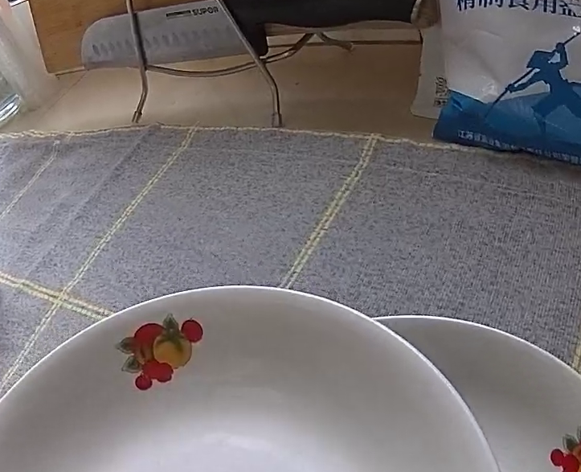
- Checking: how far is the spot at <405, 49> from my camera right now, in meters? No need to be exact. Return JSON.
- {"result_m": 0.42}
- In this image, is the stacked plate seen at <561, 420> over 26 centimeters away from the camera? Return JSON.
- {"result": false}
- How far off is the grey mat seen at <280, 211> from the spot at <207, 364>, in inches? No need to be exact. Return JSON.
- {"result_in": 7}
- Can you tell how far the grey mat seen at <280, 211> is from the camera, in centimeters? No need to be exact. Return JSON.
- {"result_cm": 34}
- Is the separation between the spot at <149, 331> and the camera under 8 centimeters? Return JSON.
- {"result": false}
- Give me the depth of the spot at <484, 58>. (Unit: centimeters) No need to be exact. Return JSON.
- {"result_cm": 29}
